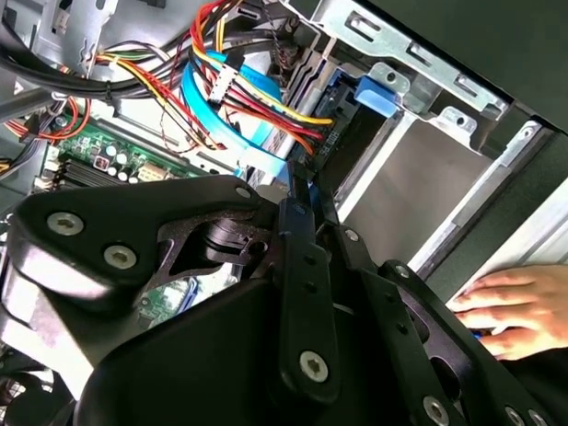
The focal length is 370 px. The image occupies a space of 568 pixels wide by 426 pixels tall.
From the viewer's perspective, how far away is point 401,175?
0.854 ft

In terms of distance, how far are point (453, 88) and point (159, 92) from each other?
16.1cm

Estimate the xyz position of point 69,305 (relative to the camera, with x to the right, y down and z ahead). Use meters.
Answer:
(-0.040, 0.017, 0.067)

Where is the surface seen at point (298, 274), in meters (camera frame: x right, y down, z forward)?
(0.003, 0.015, 0.087)

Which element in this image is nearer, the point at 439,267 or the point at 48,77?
the point at 439,267

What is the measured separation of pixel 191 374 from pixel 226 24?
199 millimetres

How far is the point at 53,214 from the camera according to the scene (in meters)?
0.070

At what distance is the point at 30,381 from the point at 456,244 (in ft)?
1.192

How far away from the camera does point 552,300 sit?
355 mm

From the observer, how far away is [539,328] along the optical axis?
35.3cm

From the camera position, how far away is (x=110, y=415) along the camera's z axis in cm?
5.1

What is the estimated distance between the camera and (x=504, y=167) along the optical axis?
151 mm

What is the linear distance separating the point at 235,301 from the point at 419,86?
0.386ft

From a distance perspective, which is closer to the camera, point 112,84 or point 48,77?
point 48,77

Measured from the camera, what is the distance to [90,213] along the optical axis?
75mm

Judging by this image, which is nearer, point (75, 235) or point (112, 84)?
point (75, 235)

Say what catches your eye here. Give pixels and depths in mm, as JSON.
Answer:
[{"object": "disk", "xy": [303, 192], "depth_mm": 138}]

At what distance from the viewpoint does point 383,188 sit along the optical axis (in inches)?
11.01
